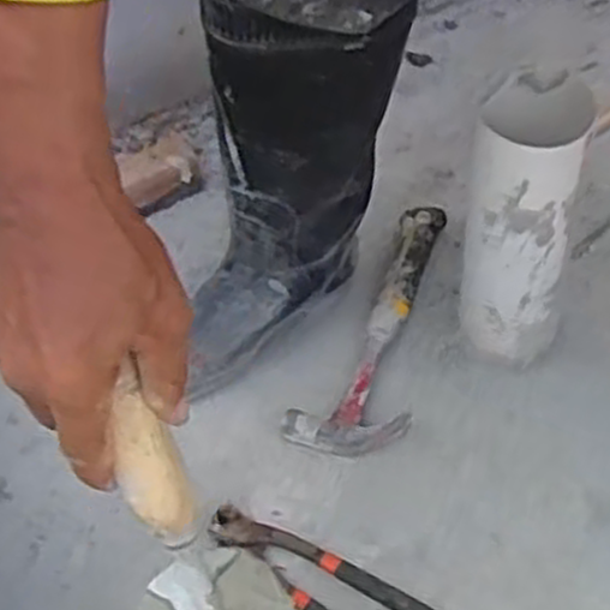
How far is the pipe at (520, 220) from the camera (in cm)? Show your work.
Edge pixels: (559, 76), (503, 365)
Real span ≈ 23.3 cm
Span in pixels = sqrt((559 - 503)^2 + (365 - 76)^2) = 294 px
Focal length ≈ 950 px
Distance from the camera = focal length * real span / span in pixels = 950 * 23.3 / 294 = 75.3 cm
